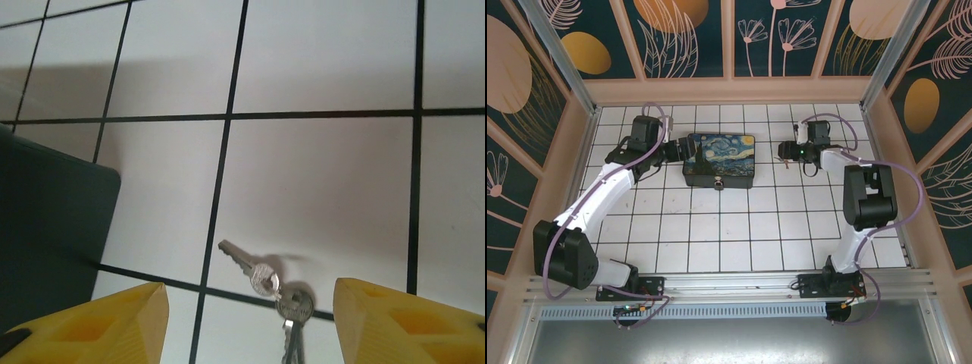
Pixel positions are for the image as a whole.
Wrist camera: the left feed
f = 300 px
Along the approach direction, how far is the key @ [247, 264] past the fingertips in cm?
5.4 centimetres.
